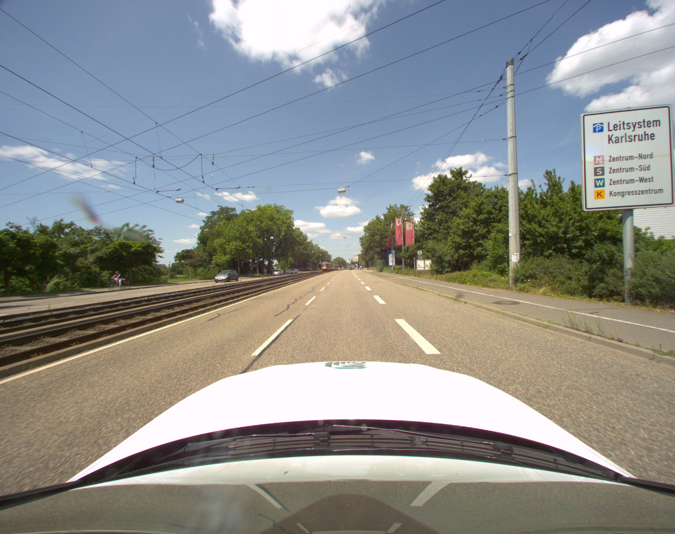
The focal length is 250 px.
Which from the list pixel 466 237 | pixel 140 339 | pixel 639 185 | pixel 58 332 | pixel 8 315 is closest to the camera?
pixel 140 339

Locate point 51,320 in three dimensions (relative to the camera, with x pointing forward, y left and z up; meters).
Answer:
(8.73, 10.04, -1.88)

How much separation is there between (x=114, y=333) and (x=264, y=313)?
378 centimetres

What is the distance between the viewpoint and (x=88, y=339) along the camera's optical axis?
19.0 feet

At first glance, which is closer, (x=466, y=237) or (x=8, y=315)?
(x=8, y=315)

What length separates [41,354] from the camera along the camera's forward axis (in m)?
4.20

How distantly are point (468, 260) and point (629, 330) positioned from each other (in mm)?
23027

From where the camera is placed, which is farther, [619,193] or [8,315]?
[8,315]

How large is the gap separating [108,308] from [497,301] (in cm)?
1596

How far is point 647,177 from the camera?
24.9ft

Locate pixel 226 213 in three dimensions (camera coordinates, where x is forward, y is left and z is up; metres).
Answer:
(61.25, 27.94, 12.40)

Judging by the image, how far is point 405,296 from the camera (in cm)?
1220

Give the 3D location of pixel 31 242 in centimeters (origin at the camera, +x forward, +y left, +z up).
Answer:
(1918, 2359, 171)

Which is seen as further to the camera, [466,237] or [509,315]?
[466,237]

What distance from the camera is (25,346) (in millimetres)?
5528

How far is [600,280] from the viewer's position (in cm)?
887

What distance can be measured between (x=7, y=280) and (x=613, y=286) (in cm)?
2681

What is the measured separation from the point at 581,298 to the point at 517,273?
3574 mm

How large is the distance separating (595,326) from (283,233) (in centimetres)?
6470

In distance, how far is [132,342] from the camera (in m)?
5.30

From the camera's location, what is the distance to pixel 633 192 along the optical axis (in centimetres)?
764

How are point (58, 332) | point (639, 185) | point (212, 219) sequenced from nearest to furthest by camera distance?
point (58, 332), point (639, 185), point (212, 219)

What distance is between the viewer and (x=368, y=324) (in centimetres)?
654
